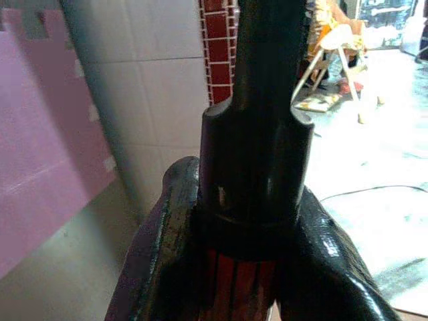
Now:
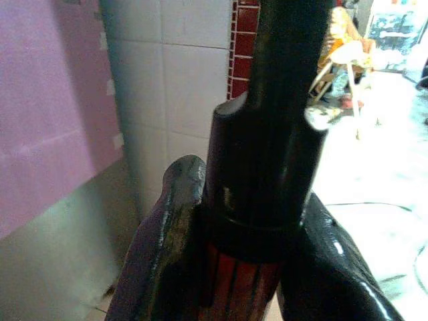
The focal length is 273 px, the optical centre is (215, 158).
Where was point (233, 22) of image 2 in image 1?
[202, 30]
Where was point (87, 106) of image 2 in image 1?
[71, 135]
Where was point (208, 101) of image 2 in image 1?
[193, 111]
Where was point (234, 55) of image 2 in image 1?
[209, 63]
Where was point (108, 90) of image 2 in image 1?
[90, 116]
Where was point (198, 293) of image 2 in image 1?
on the gripper
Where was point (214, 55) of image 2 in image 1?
[190, 65]
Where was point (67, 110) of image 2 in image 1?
[50, 142]
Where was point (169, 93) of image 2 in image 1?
[153, 109]
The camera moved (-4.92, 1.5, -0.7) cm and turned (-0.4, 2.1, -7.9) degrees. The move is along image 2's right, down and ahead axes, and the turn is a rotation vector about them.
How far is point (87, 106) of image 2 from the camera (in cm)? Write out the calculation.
In image 1: (71, 135)
Lens distortion: small
Corrected for the turn = (71, 135) rotated by (0.4, -2.1, 7.9) degrees = (63, 112)
Shift in x = 63 − 87 = -24 px
Pixels from centre = 63 − 215 = -152 px
Depth = (focal length × move right − pixels from centre × move ahead) ÷ shift = (273 × (-4.92) − (-152) × (-0.7)) ÷ (-24) = (-1343.16 − 106.4) ÷ (-24) = -1449.56 ÷ (-24) = 60.4 cm
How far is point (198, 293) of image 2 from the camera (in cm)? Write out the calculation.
In image 1: it moves with the camera, so can't triangulate
Depth ≈ 6.5 cm
